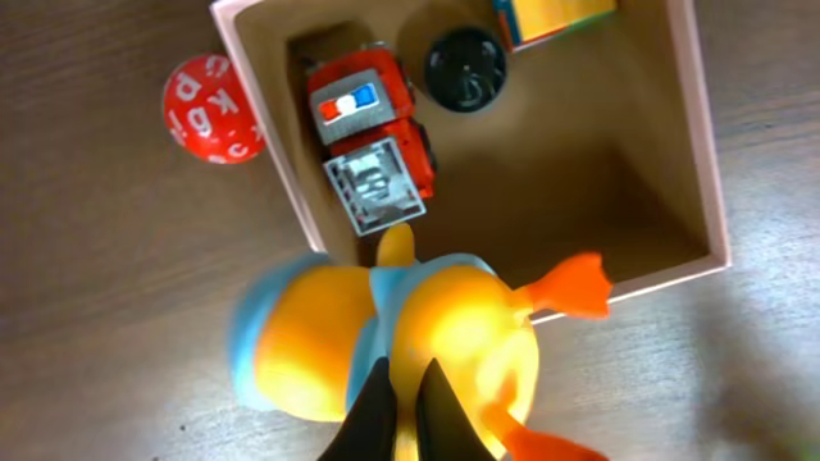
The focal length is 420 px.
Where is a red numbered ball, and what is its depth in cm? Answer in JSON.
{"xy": [209, 115], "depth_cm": 22.7}
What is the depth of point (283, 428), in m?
0.358
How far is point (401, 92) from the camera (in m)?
0.239
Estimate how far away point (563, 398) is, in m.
0.332
